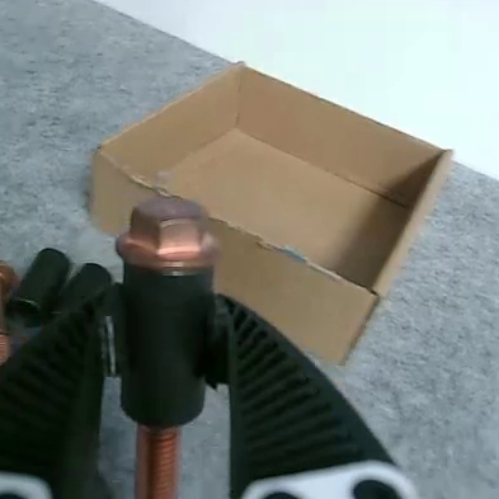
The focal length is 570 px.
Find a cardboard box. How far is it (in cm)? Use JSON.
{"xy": [316, 193], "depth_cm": 36.7}
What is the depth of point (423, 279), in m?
0.322
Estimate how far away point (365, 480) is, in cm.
7.5
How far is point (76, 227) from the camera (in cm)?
30.4
